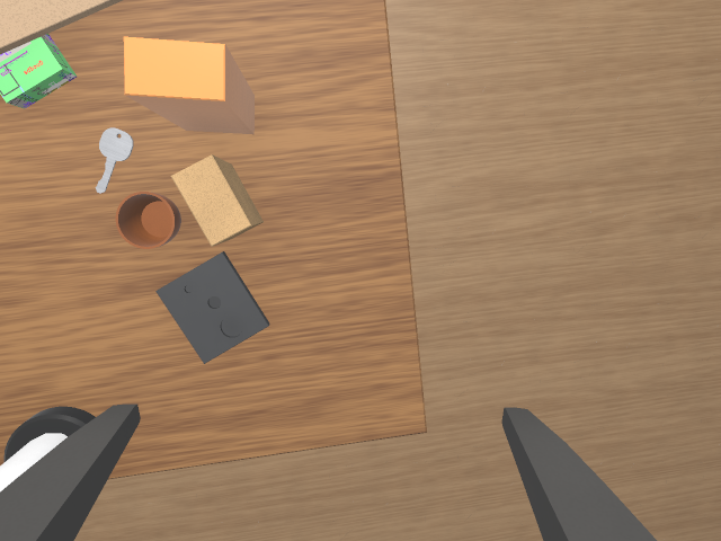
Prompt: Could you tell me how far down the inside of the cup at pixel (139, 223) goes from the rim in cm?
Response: 3.8

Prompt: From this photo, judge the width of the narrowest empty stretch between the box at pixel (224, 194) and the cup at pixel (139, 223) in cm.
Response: 2.3

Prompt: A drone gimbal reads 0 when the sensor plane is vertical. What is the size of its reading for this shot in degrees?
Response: 81

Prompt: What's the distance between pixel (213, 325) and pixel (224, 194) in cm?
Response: 14.3

